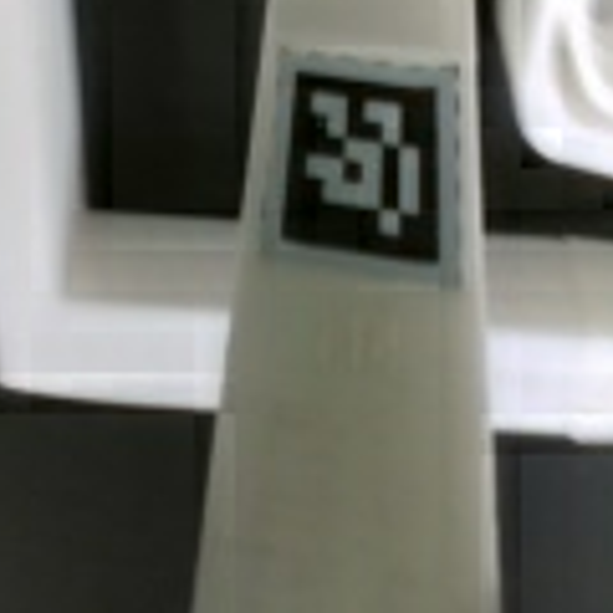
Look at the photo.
The distance between the lens and the surface at [48, 206] is 22.5 centimeters.
distance from the surface at [498, 436] to the surface at [590, 355] is roughly 5.4 centimeters
The depth of the surface at [590, 355] is 23.2 centimeters.
The depth of the surface at [406, 385] is 8.9 centimeters.
Looking through the camera, the surface at [538, 569] is about 30.0 centimeters away.
Along the camera's viewing axis, the surface at [549, 186] is 25.0 centimeters out.
The estimated depth of the surface at [498, 436] from the camera is 28.1 centimeters.
